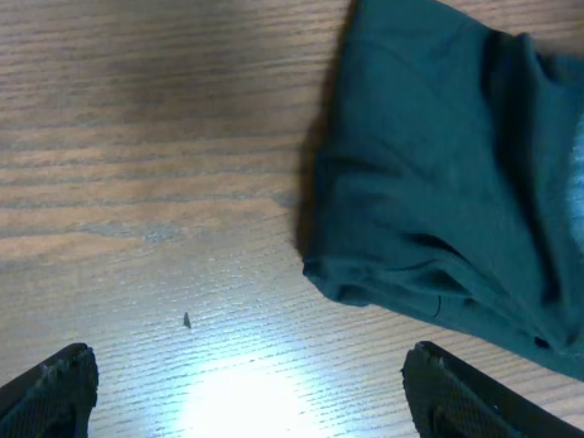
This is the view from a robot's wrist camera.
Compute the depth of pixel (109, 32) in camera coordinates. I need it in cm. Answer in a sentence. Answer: The distance from the camera to pixel (109, 32) is 23 cm.
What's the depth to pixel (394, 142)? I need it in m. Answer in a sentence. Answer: In this image, the depth of pixel (394, 142) is roughly 0.25 m.
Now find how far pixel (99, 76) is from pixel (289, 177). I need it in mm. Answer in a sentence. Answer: The distance from pixel (289, 177) to pixel (99, 76) is 126 mm.
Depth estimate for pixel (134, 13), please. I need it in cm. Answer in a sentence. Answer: The distance from the camera to pixel (134, 13) is 23 cm.
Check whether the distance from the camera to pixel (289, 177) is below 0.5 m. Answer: yep
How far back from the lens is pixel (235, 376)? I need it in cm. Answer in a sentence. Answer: The camera is separated from pixel (235, 376) by 24 cm.
